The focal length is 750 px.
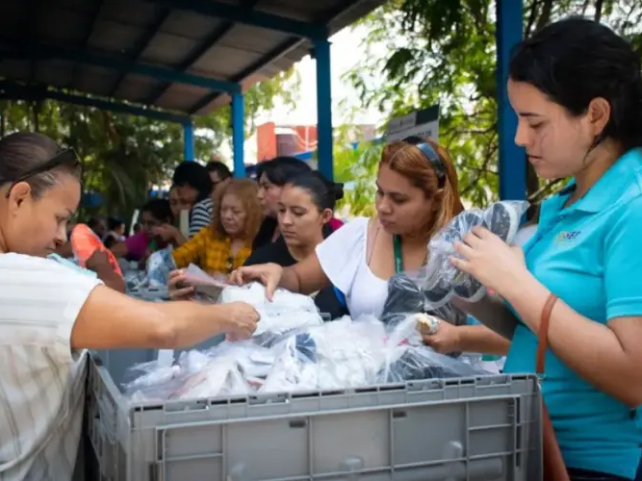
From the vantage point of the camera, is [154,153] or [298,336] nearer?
[298,336]

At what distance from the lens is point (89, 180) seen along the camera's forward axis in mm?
16475

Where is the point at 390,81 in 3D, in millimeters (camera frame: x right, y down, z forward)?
(589, -1354, 6376)

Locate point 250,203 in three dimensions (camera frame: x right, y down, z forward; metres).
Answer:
(-0.40, -0.21, 4.23)

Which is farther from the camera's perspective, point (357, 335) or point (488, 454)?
point (357, 335)

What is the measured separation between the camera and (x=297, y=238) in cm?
321

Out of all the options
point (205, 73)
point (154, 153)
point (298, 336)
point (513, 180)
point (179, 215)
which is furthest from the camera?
point (154, 153)

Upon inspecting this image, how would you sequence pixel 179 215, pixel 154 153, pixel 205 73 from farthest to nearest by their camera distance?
pixel 154 153 > pixel 205 73 > pixel 179 215

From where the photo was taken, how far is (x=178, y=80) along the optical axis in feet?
36.0

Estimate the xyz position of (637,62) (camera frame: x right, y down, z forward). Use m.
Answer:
(0.57, -0.32, 1.36)

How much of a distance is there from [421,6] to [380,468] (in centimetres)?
434

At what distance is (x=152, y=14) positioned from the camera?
8793 millimetres

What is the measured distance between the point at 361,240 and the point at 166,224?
13.6 ft

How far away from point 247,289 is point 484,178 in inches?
229

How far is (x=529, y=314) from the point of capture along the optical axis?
49.0 inches

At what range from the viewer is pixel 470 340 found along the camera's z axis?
1669mm

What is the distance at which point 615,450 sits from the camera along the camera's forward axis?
4.24ft

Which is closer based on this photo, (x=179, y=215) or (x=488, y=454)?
(x=488, y=454)

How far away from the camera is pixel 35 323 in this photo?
1364 millimetres

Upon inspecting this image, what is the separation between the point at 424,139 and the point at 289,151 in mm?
29404

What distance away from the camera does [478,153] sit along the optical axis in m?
7.68

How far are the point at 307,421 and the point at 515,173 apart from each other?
354cm

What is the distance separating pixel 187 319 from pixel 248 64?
9.04 meters
